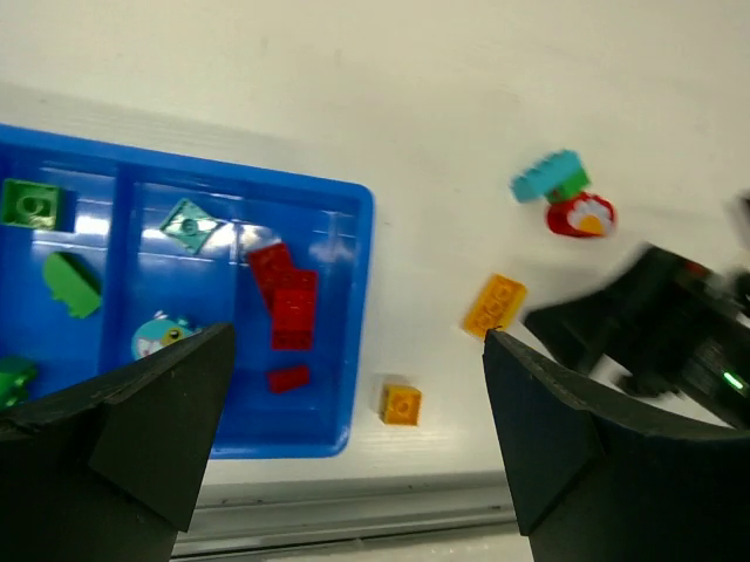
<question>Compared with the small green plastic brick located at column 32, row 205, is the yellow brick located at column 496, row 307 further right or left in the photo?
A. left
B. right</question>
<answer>B</answer>
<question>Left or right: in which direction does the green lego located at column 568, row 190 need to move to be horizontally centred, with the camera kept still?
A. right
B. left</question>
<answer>B</answer>
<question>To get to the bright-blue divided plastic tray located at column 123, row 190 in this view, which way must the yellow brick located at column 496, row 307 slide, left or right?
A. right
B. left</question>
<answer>B</answer>
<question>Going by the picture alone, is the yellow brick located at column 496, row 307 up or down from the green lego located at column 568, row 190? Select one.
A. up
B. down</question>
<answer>B</answer>
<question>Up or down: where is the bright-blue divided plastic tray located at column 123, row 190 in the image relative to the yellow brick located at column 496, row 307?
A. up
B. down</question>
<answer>A</answer>
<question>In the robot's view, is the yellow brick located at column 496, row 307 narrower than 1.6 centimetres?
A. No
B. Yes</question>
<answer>A</answer>
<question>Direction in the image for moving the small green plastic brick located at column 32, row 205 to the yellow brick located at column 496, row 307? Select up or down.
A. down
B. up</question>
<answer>A</answer>
